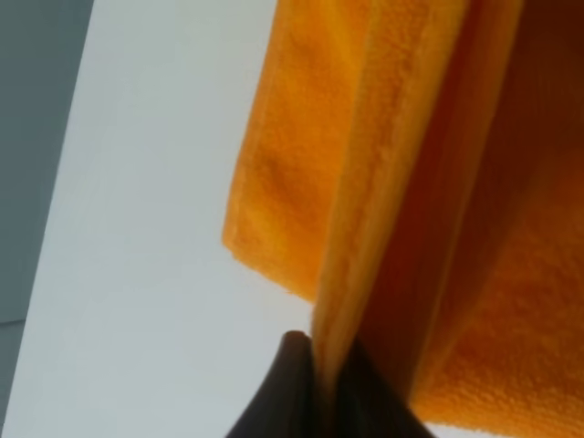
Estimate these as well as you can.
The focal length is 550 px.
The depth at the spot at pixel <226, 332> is twenty-three centimetres.
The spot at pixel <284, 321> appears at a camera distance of twenty-one centimetres.
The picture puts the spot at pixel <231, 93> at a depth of twenty-two centimetres.
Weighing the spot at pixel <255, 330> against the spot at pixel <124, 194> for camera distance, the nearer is the spot at pixel <255, 330>.
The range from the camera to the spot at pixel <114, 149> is twenty-six centimetres.
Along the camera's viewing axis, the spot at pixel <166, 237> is twenty-four centimetres out.
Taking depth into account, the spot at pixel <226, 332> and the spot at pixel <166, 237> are five centimetres apart.
